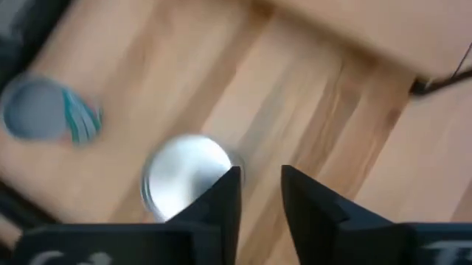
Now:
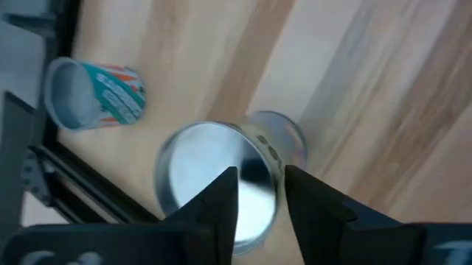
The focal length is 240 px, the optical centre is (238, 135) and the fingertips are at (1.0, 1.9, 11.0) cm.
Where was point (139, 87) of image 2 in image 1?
[99, 114]
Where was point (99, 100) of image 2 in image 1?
[65, 117]
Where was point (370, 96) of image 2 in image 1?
[280, 140]
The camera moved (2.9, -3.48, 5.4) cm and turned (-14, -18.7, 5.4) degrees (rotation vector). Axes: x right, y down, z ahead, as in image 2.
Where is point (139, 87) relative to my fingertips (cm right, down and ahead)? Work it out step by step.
Same point in image 1: (99, 114)
Lens distortion: small
Corrected for the turn = (99, 114) rotated by (14, 18.7, -5.4) degrees = (182, 67)
Disparity in x = 182 − 139 = 43 px
Pixels from centre = 182 − 238 = -56 px
Depth = (focal length × move right − pixels from centre × move ahead) ÷ disparity = (240 × 2.9 − (-56) × 5.4) ÷ 43 = (696 − (-302.4)) ÷ 43 = 998.4 ÷ 43 = 23.2 cm
Right of the camera = (x − centre x) × depth ÷ focal length = (139 − 238) × 23.2 ÷ 240 = -9.6 cm
Down from the camera = (y − centre y) × depth ÷ focal length = (87 − 135) × 23.2 ÷ 240 = -4.6 cm
Offset = (right, down, depth) − fingertips = (-9.6, -4.6, 23.2) − (1.0, 1.9, 11.0) = (-10.6, -6.5, 12.2) cm
Between the fingers? no
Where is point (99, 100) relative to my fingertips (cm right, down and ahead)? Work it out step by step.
Same point in image 1: (65, 117)
Lens distortion: small
Corrected for the turn = (65, 117) rotated by (14, 18.7, -5.4) degrees = (157, 74)
Disparity in x = 157 − 99 = 58 px
Pixels from centre = 157 − 238 = -81 px
Depth = (focal length × move right − pixels from centre × move ahead) ÷ disparity = (240 × 2.9 − (-81) × 5.4) ÷ 58 = (696 − (-437.4)) ÷ 58 = 1133.4 ÷ 58 = 19.5 cm
Right of the camera = (x − centre x) × depth ÷ focal length = (99 − 238) × 19.5 ÷ 240 = -11.3 cm
Down from the camera = (y − centre y) × depth ÷ focal length = (100 − 135) × 19.5 ÷ 240 = -2.8 cm
Offset = (right, down, depth) − fingertips = (-11.3, -2.8, 19.5) − (1.0, 1.9, 11.0) = (-12.3, -4.7, 8.5) cm
Between the fingers? no
